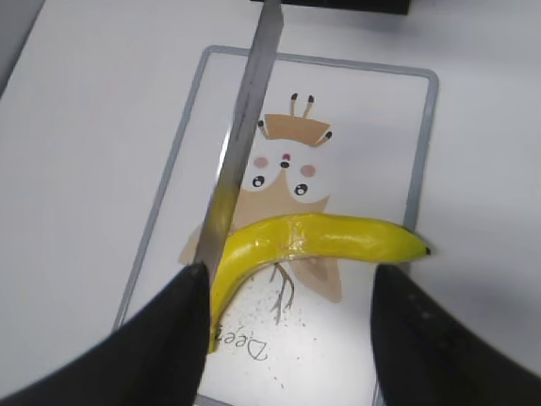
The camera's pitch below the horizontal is 72 deg.
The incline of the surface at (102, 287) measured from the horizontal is 0 deg.
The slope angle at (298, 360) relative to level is 0 deg.
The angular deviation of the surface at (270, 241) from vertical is 87 deg.
